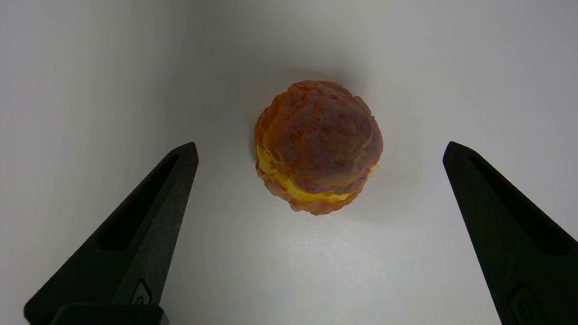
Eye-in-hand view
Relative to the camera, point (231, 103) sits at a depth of 8.7 in.
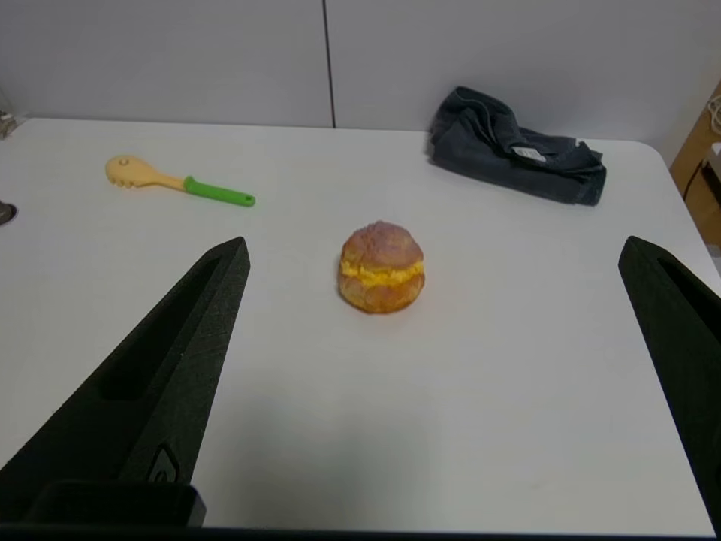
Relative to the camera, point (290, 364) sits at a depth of 15.5 in.
